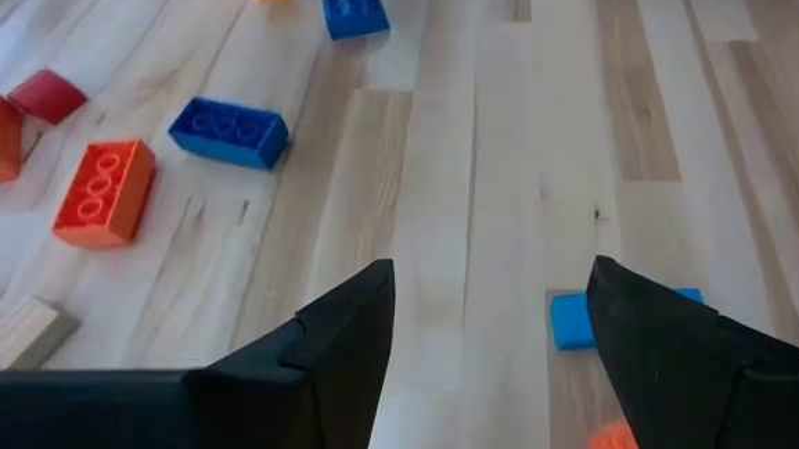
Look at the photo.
Query: Of the left or right border of the picture, which does the blue brick at [571, 319] sit nearer to?
Result: right
Query: Rotate this picture by 180°. Which side is the blue brick at [571, 319] on relative to the blue-topped block at [229, 132], right or left?
Result: left
Query: If horizontal pixel positions are counted from the image's left edge, is the blue-topped block at [229, 132]'s value smaller or larger than the gripper's?
Result: smaller
Query: Treating the picture as a map oriented with south at the top, which is further south: the blue-topped block at [229, 132] or the blue brick at [571, 319]?
Result: the blue-topped block
Query: Sorting the blue brick at [571, 319] and the red block at [47, 97] by pixel row counted from the top, smallest first, which ends up first in the list: the red block at [47, 97] or the blue brick at [571, 319]?
Result: the red block
